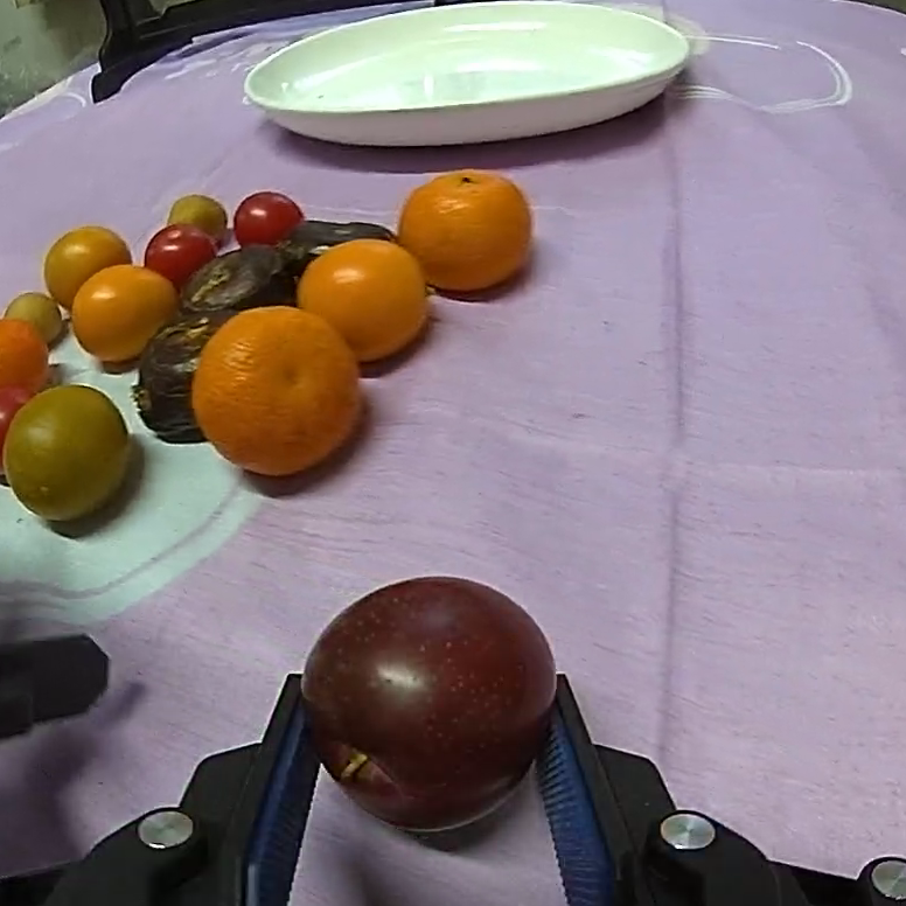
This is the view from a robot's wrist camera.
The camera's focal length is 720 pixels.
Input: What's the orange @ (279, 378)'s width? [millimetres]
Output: roughly 43 mm
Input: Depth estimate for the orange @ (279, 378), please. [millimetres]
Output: 171 mm, roughly.
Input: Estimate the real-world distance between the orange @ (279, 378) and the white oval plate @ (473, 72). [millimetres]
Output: Approximately 334 mm.
